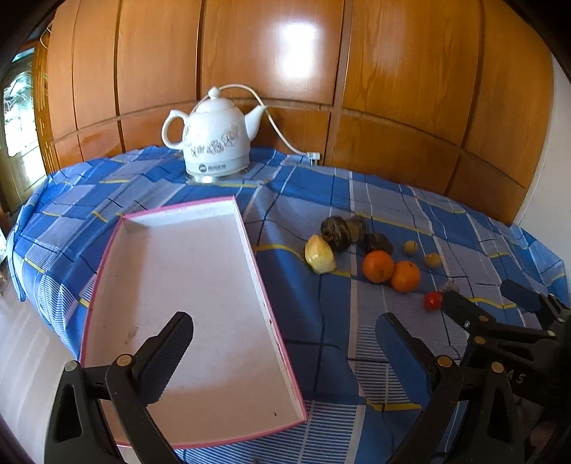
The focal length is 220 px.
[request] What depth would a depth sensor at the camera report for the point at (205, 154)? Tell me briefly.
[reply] Somewhere near 38.7 centimeters.
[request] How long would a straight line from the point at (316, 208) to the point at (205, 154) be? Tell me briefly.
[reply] Straight line: 24.1 centimeters.
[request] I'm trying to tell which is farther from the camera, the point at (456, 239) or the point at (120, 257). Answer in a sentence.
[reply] That would be the point at (456, 239).
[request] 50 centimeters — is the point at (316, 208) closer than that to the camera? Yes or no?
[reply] yes
